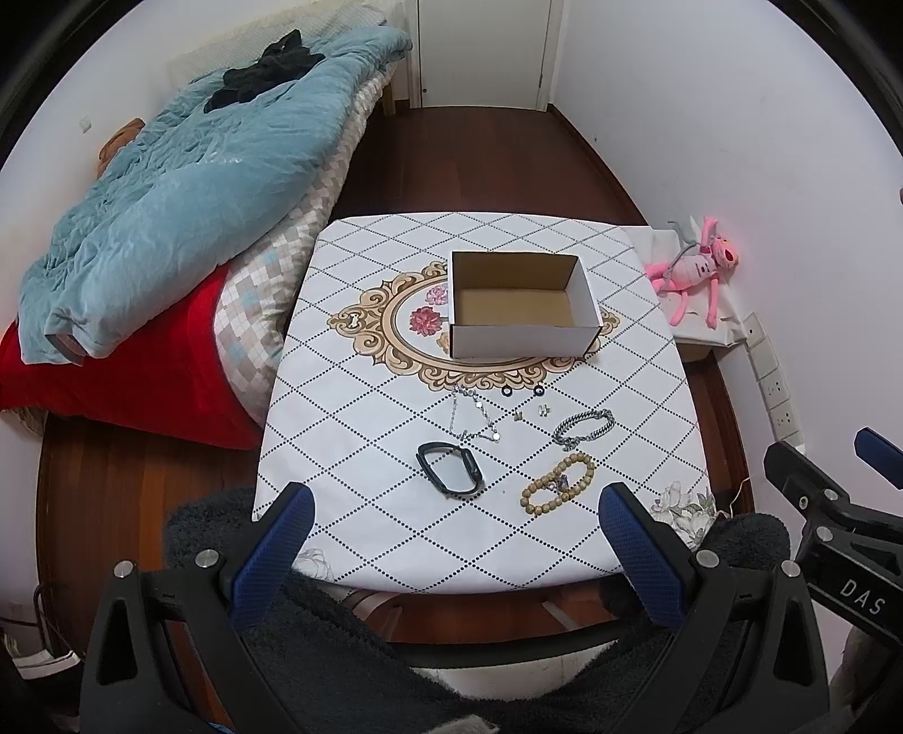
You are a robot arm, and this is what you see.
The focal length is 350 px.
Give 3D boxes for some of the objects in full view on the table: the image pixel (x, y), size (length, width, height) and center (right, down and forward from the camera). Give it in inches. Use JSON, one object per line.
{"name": "white cardboard box", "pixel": [509, 304], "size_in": [7.2, 5.3, 2.6], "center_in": [3.5, -3.2, 17.1]}

